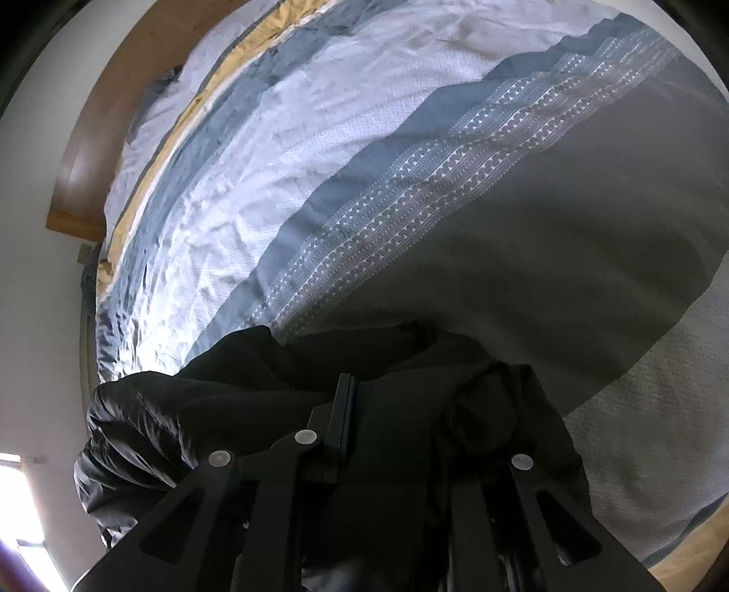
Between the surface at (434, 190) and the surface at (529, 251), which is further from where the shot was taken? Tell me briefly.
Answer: The surface at (434, 190), I'd say.
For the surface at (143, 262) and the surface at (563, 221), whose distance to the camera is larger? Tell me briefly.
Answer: The surface at (143, 262), I'd say.
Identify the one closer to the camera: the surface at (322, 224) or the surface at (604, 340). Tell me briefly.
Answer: Should be the surface at (604, 340).
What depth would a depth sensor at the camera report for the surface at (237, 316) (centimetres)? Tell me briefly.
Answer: About 29.9 centimeters.
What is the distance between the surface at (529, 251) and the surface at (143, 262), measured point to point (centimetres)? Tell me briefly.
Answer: 78.1 centimeters
